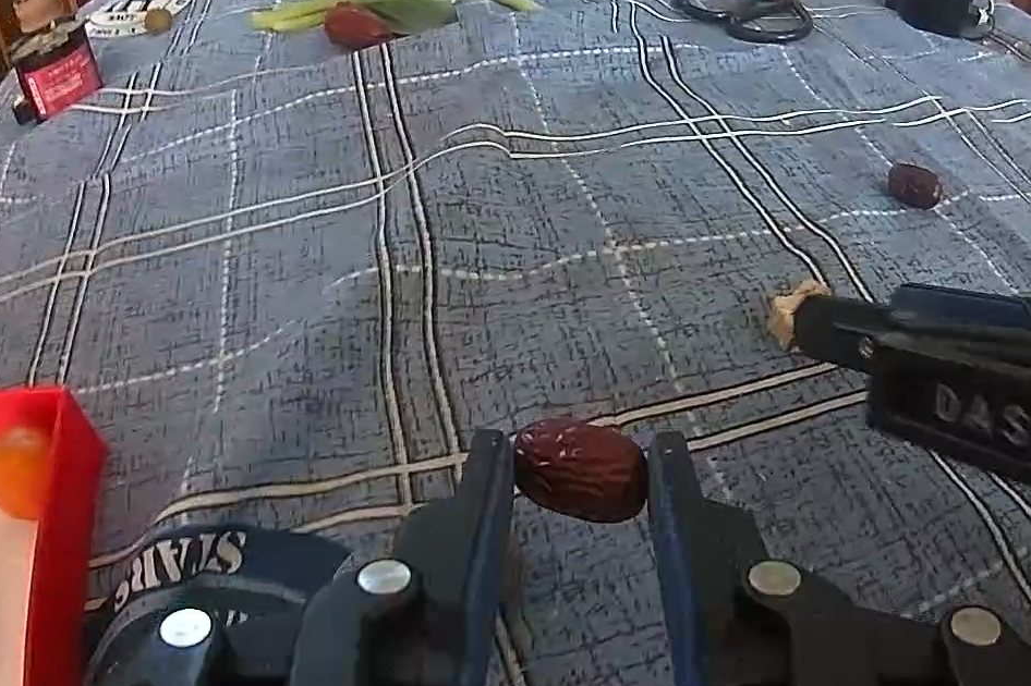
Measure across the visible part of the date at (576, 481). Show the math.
Actual size ≈ 1.8 cm
Edge pixels: (569, 516), (590, 422)
Size in pixels = sqrt((590 - 569)^2 + (516 - 422)^2) = 96 px
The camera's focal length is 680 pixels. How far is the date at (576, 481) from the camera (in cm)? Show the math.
Distance from the camera = focal length * actual size / size in pixels = 680 * 1.8 / 96 = 12.8 cm
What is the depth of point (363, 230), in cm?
25.0
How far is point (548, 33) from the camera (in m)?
0.382
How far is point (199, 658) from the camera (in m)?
0.056
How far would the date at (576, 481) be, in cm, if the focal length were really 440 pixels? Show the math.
Distance from the camera = focal length * actual size / size in pixels = 440 * 1.8 / 96 = 8.2 cm
